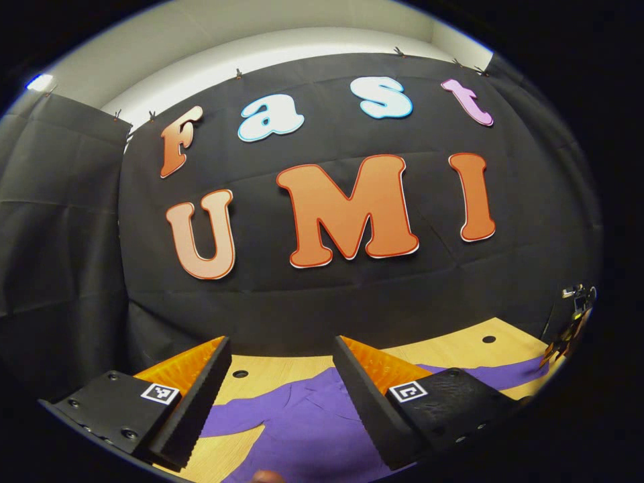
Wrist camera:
Compute the depth of pixel <162, 254> in camera coordinates. I need it in inches.
Answer: roughly 29.3 inches
farther from camera: pixel <205, 119> than pixel <314, 394>?
Answer: yes
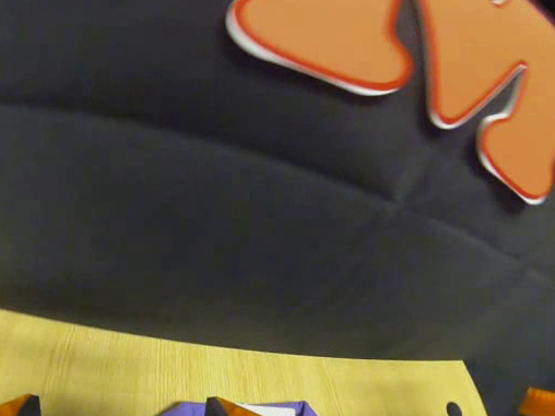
Compute the depth of the pale wooden worktop at pixel <105, 367> in camera coordinates. I need it in inches.
Answer: roughly 13.2 inches
farther from camera: pixel <199, 86> than the white tag at pixel <282, 412>?
Answer: no
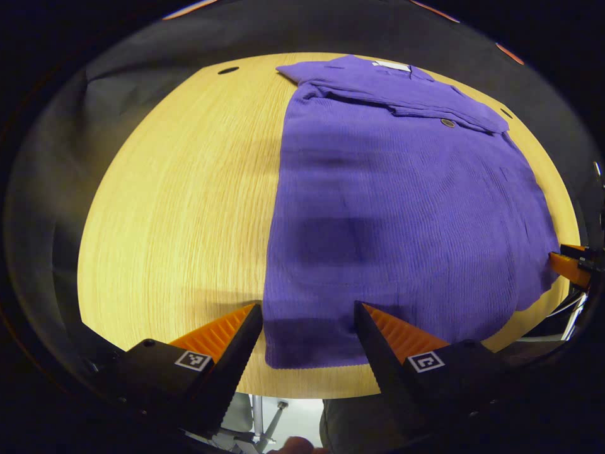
Compute the depth of pixel <222, 343> in camera coordinates. I need it in inches.
Answer: roughly 3.6 inches
farther from camera: the wooden table at pixel <182, 202> than pixel <230, 101>?
Answer: no
